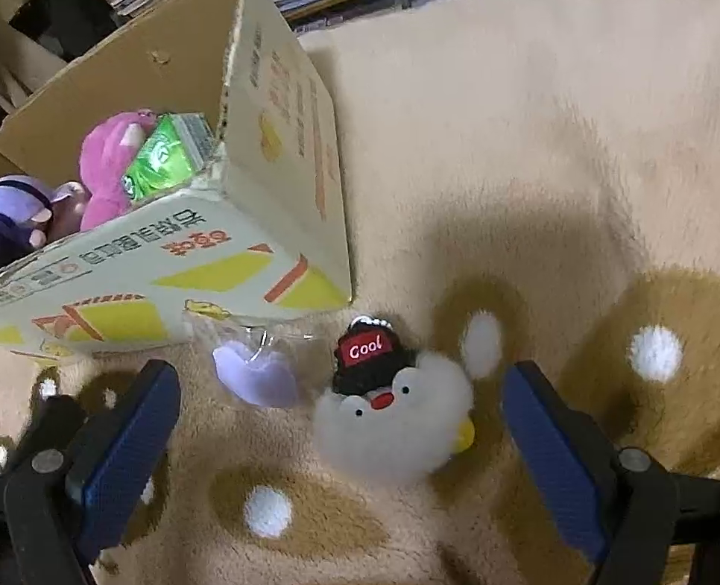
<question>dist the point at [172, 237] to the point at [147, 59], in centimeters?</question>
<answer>about 15.1 centimeters</answer>
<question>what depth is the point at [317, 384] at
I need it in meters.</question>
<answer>about 0.213 meters</answer>
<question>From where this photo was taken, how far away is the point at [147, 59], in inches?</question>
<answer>about 8.7 inches</answer>
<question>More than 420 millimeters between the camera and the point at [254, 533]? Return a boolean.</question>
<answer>false</answer>
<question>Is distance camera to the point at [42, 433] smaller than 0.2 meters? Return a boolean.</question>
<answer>true</answer>
